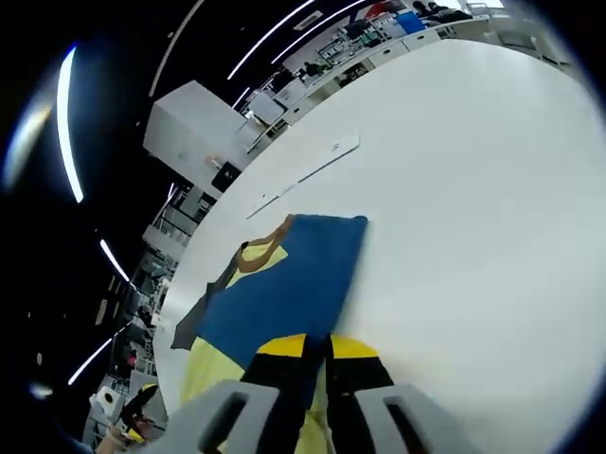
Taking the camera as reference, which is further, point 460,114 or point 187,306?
point 187,306

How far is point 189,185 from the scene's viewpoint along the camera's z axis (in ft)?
9.45

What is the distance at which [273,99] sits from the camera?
180.0 centimetres

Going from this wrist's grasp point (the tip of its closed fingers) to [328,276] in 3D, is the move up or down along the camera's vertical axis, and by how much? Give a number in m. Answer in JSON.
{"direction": "up", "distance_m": 0.027}

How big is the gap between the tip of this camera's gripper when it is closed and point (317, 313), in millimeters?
16

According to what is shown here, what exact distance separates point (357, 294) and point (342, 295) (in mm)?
11

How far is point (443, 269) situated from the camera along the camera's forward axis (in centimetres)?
10.0

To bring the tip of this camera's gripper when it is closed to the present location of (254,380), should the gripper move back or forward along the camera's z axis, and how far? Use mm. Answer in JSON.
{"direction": "back", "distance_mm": 68}

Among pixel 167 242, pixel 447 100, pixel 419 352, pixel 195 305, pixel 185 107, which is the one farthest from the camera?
pixel 167 242

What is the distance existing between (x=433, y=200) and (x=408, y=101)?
220 millimetres

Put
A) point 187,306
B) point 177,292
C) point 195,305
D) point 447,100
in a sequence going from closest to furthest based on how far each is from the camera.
point 447,100, point 195,305, point 187,306, point 177,292

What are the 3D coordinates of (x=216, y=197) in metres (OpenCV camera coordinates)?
(-1.624, -0.734, 2.998)

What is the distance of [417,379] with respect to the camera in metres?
0.08

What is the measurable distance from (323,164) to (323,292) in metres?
0.22

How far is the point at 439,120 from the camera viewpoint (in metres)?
0.16

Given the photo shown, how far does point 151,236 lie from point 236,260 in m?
6.01

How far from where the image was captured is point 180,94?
6.111 feet

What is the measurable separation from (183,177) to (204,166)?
65.3 cm

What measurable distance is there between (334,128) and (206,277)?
47.3cm

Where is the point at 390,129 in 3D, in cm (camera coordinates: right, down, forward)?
(10.3, -15.0, 22.3)

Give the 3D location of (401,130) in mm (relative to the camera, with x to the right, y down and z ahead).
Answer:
(109, -137, 203)

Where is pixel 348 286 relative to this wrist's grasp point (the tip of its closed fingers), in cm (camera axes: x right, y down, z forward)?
(1.5, -2.2, 1.5)

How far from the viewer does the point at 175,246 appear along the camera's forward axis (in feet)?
15.75

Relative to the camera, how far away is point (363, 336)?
0.12m

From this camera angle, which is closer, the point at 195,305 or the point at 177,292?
the point at 195,305

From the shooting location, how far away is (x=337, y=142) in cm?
31.7
